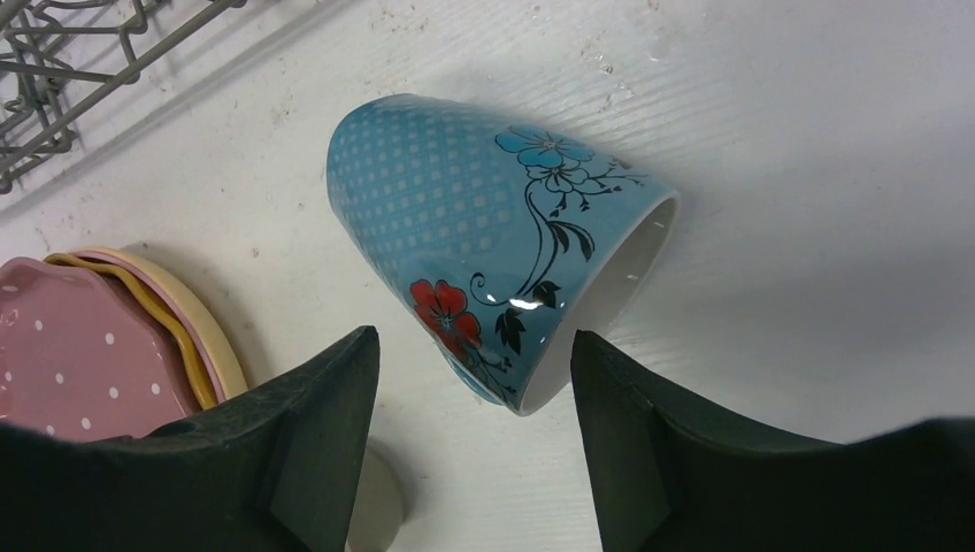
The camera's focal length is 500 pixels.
Going by the photo, to move the pink plate near (92, 378) to where the blue flowered mug near (506, 224) is, would you go right or left?
A: right
B: left
A
Would the blue flowered mug near (506, 224) be narrow enough to fit between fingers spread 9 cm apart?
A: Yes
B: No
A
To be at the pink plate near (92, 378), must the blue flowered mug near (506, 224) go farther from the camera or closer to it?
A: closer
B: farther
B
Up or down in the image: which way must the pink plate near (92, 378) move to reach the blue flowered mug near (506, 224)?
A: up
B: down
A
